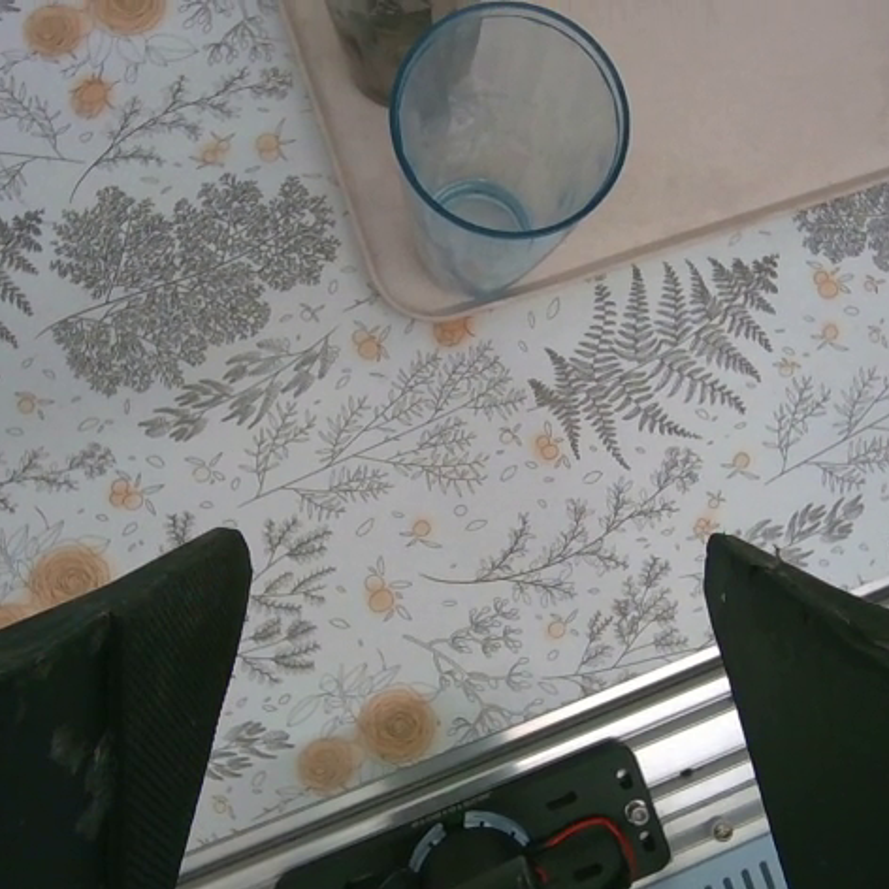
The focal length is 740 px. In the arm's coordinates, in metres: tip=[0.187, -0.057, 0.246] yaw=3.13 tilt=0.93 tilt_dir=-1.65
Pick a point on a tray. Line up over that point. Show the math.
Tray: at (769, 108)
Where the gripper would land: (439, 514)
Offset right in the picture ≈ 0.181 m
Offset up in the picture ≈ 0.225 m
Picture right, in the arm's axes = (cos(yaw), sin(yaw)) = (cos(3.13), sin(3.13)) = (-1.000, 0.012)
Picture up, in the arm's axes = (-sin(yaw), cos(yaw)) = (-0.012, -1.000)
Move = offset right × picture right + offset up × picture up = 0.181 × (-1.000, 0.012) + 0.225 × (-0.012, -1.000) = (-0.184, -0.223) m
Goal = tip + move = (0.187, -0.057) + (-0.184, -0.223) = (0.003, -0.280) m
Length of the move = √((-0.184)² + (-0.223)²) = 0.289 m
Lined up before moving (within 0.02 m)? 0.289 ≥ 0.02, so no
